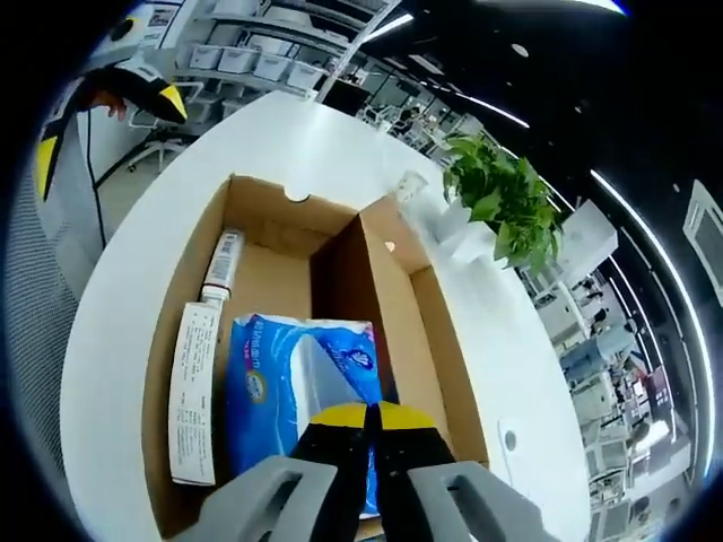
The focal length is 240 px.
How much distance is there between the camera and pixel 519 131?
390.4 cm

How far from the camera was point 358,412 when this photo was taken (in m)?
0.093

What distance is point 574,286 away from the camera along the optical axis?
364.9 cm

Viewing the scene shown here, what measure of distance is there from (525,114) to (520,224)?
5.198 meters

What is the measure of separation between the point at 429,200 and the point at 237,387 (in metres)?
0.822

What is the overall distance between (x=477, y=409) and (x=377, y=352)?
0.551 ft

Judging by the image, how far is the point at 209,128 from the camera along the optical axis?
53.63 inches

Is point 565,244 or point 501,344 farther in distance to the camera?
point 565,244

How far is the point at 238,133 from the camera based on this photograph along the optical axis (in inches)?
16.01

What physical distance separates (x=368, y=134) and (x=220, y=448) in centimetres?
128.3

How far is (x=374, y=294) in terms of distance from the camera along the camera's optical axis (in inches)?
7.88

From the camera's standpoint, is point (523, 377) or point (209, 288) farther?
point (523, 377)

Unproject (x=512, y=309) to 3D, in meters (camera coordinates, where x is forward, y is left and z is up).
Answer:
(0.632, -0.420, -0.059)

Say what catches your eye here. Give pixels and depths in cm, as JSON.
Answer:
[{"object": "white label strip", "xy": [194, 390], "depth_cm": 10.1}, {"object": "crinkly blue-and-white plastic tissue pack", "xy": [282, 395], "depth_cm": 10.2}]

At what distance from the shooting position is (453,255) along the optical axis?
0.565 meters

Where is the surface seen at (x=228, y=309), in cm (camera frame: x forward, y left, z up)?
(20.0, 13.9, -1.9)

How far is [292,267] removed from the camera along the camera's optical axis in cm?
27.9

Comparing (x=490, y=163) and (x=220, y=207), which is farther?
(x=490, y=163)
